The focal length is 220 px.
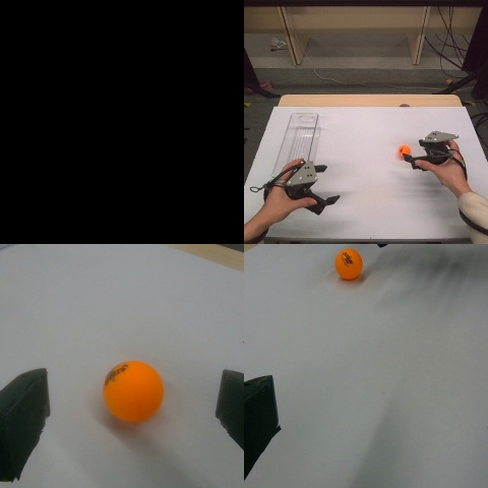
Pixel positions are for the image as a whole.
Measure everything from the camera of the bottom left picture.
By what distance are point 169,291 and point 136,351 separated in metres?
0.100

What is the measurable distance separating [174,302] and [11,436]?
8.68 inches

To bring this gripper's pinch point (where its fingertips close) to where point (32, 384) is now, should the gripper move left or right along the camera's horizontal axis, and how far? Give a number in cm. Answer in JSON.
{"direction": "left", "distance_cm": 3.6}

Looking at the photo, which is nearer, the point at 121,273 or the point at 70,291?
the point at 70,291

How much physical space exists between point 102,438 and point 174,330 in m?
0.125

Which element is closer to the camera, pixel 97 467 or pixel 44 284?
pixel 97 467

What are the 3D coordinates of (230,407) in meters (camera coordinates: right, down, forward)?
(0.042, 0.016, 0.088)

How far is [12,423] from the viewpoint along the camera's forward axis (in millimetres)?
64

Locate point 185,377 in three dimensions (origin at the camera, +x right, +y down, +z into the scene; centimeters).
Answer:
(5.2, 1.0, 18.4)

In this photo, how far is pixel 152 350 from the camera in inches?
7.95

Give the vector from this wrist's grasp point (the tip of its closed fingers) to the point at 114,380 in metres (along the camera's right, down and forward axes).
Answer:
(-0.009, 0.003, 0.026)

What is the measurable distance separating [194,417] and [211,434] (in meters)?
0.015

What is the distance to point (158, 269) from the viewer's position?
0.285 m

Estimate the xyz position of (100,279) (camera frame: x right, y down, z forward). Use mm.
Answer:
(-27, -106, 270)

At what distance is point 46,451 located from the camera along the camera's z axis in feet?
0.481

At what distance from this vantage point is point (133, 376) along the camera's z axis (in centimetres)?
13.6

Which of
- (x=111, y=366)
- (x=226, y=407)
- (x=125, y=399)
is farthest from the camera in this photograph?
(x=111, y=366)

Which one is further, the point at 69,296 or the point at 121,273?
the point at 121,273

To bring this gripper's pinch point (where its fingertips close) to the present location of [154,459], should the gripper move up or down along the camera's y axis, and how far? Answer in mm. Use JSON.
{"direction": "down", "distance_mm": 55}

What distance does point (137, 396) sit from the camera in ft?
0.442

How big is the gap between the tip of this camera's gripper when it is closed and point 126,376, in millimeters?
24

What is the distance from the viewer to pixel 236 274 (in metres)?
0.277

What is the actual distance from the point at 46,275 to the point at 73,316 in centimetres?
9.0

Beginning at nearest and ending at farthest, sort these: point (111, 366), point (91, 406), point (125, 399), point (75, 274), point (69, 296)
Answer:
1. point (125, 399)
2. point (91, 406)
3. point (111, 366)
4. point (69, 296)
5. point (75, 274)

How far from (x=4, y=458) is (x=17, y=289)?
246mm

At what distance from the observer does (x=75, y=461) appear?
0.469 feet

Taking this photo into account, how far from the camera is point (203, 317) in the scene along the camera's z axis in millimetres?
229
